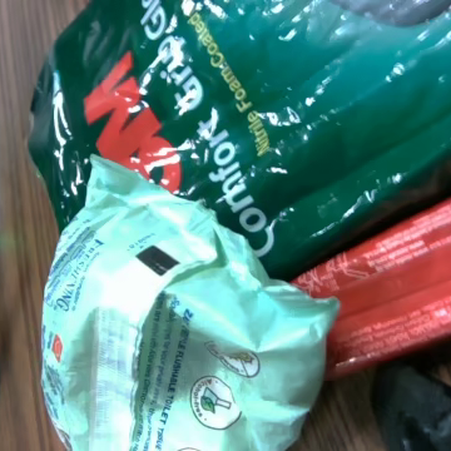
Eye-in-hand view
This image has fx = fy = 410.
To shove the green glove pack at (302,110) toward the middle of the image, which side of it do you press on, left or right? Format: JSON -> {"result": "right"}
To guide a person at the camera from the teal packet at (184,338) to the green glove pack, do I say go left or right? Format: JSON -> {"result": "right"}
